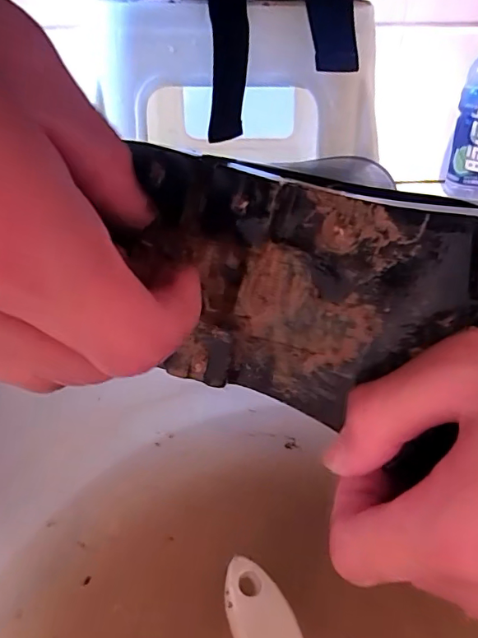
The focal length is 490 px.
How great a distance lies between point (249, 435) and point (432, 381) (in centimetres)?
16.6

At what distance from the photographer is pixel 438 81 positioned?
0.702 meters

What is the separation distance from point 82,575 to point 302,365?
0.157 m

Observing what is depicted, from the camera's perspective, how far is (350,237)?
15.3 centimetres

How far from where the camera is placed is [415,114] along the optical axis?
0.728 meters

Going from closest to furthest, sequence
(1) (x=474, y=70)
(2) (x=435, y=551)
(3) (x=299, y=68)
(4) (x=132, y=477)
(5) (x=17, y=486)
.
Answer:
(2) (x=435, y=551)
(5) (x=17, y=486)
(4) (x=132, y=477)
(3) (x=299, y=68)
(1) (x=474, y=70)

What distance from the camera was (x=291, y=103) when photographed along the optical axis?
1.213 ft

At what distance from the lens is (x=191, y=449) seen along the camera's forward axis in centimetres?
27.8

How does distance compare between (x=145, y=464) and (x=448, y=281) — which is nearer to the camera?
(x=448, y=281)

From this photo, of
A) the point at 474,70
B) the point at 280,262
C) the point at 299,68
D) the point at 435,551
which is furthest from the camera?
the point at 474,70

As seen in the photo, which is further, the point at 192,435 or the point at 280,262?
the point at 192,435

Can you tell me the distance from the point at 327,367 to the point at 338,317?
0.058 ft

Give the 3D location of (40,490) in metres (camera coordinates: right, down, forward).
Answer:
(-0.093, 0.080, 0.237)

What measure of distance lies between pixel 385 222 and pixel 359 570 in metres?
0.104

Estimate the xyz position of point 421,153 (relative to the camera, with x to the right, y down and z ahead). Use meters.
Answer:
(0.286, -0.258, 0.738)

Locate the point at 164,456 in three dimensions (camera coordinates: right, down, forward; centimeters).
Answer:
(-4.0, 7.6, 27.4)

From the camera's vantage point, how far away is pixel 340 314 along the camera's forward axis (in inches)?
6.16

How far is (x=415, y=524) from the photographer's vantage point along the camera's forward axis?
121 mm

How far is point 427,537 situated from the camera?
0.383 feet

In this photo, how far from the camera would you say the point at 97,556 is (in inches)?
9.53

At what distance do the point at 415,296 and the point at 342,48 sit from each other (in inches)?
8.68

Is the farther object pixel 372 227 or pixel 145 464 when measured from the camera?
pixel 145 464

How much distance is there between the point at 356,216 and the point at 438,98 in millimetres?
684
